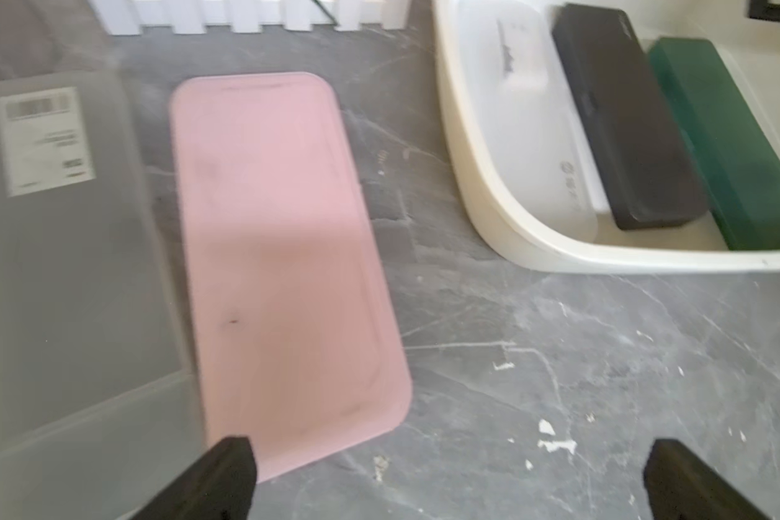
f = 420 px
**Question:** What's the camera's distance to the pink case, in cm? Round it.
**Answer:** 19 centimetres

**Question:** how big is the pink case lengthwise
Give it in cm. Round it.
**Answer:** 20 centimetres

